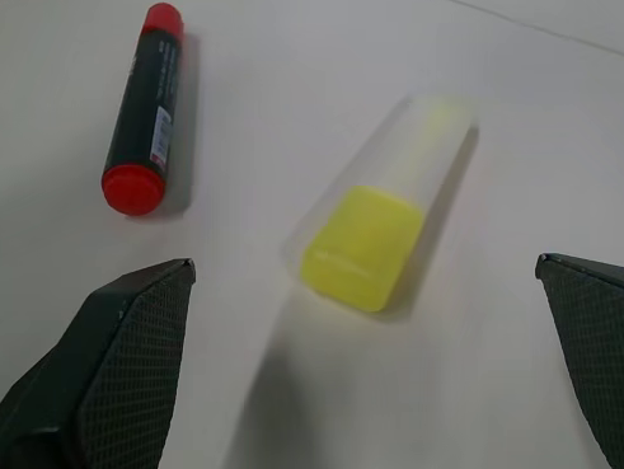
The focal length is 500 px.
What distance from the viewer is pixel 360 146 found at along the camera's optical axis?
0.183 meters

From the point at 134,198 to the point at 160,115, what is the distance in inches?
1.27

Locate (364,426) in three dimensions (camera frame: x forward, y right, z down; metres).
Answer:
(0.121, 0.013, 0.047)

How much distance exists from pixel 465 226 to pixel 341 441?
83 mm

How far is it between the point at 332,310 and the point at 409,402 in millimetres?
33

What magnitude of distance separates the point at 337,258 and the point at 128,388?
0.076 metres

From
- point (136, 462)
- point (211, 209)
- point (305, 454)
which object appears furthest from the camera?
point (211, 209)

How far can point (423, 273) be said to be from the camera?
154 millimetres

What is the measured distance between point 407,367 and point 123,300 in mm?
84

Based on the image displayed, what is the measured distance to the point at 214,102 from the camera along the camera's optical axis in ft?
0.666

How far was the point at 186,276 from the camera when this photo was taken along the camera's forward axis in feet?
0.325

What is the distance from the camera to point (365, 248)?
13.8 centimetres

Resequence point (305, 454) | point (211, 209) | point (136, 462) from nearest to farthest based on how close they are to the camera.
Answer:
1. point (136, 462)
2. point (305, 454)
3. point (211, 209)

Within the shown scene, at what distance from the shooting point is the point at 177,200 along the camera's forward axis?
16.7cm

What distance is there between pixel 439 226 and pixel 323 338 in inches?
2.28

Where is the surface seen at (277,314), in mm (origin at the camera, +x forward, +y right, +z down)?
(139, -9, 22)

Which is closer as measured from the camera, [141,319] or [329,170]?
[141,319]

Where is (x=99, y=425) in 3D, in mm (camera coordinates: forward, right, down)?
(61, -26, 23)

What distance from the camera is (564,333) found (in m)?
0.092

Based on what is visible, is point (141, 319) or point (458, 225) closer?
point (141, 319)

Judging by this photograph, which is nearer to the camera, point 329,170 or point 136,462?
point 136,462

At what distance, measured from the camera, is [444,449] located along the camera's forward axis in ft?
0.391

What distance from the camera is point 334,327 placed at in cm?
13.9
